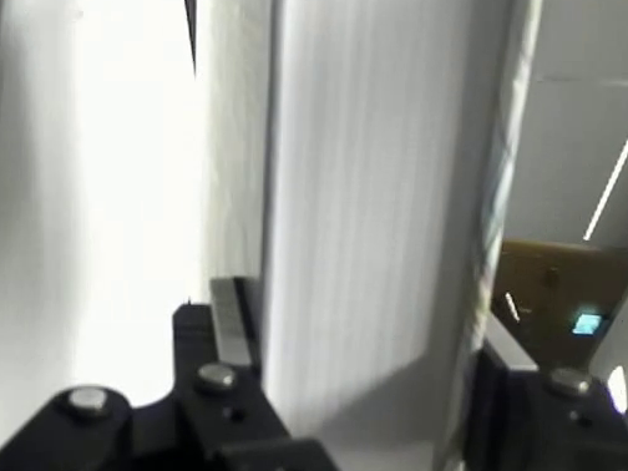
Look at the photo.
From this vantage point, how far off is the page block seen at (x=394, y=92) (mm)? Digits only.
131
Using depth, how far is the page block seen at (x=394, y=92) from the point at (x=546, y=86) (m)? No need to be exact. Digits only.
5.87
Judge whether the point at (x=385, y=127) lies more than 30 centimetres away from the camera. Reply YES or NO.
NO
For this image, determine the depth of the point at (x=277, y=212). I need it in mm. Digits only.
134
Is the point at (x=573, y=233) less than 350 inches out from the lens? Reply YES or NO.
YES
